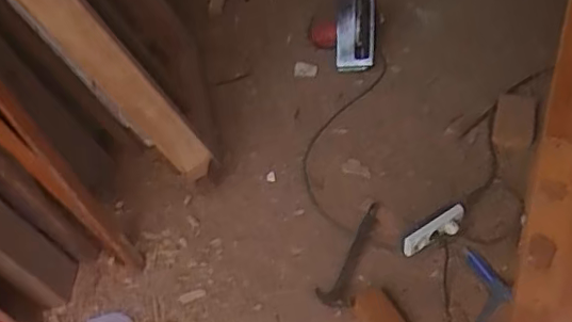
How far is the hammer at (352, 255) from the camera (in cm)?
155.0
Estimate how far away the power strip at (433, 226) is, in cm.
154.1
